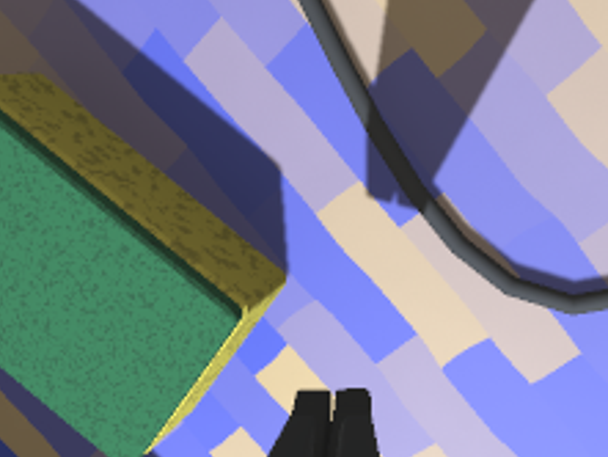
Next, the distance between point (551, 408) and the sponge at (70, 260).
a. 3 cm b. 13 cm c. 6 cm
b
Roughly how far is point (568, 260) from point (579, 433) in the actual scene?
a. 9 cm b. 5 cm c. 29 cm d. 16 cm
b
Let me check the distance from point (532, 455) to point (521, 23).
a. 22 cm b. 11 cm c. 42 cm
b
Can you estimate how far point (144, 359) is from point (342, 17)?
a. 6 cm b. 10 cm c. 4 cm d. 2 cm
b
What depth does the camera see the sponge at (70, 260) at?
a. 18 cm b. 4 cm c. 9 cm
a
